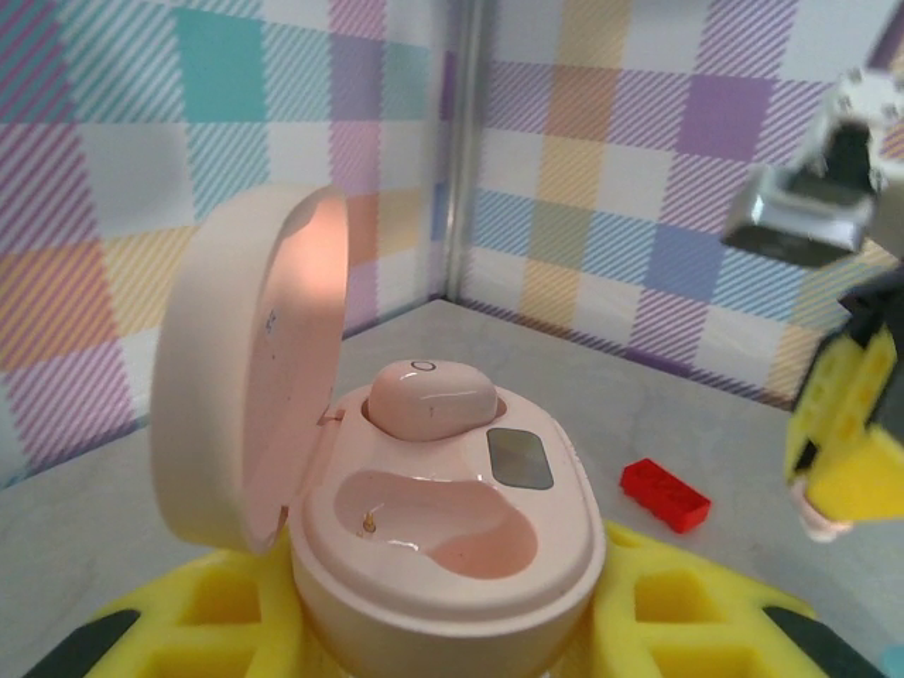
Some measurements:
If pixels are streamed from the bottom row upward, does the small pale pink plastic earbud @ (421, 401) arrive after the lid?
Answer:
no
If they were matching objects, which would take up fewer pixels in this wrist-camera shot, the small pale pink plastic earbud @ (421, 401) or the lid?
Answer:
the small pale pink plastic earbud
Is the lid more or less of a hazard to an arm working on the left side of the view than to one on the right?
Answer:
more
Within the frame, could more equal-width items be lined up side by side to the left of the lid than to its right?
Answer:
no
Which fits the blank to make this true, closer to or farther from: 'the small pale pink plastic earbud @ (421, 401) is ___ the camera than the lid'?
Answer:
farther from
